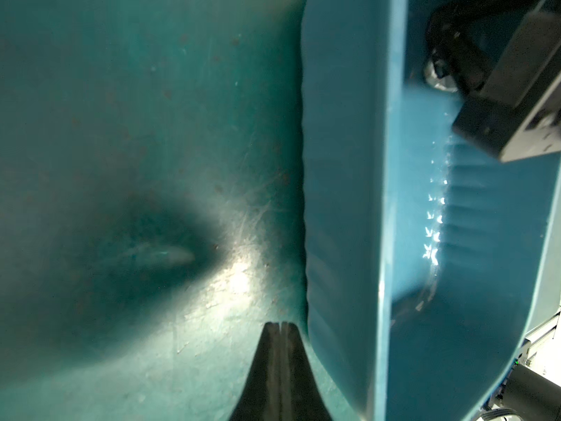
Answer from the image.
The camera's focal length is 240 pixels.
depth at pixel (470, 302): 7 in
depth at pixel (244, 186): 5 in
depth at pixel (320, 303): 5 in
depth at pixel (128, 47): 3 in
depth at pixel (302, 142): 5 in
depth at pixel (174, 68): 4 in
